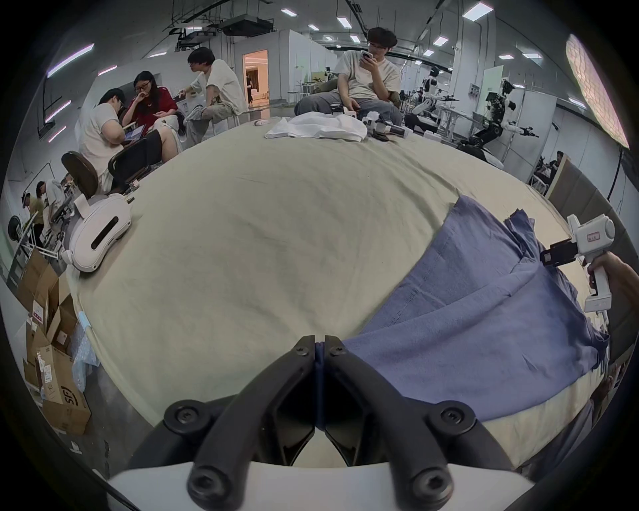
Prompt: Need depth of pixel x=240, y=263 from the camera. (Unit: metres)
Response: 0.204

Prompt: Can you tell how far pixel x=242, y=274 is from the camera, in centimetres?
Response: 19.5

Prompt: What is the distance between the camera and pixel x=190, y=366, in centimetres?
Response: 12.6

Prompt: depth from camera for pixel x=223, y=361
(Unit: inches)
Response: 5.3

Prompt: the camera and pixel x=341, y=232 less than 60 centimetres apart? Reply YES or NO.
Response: YES

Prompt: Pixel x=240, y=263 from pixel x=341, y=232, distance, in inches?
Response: 5.2

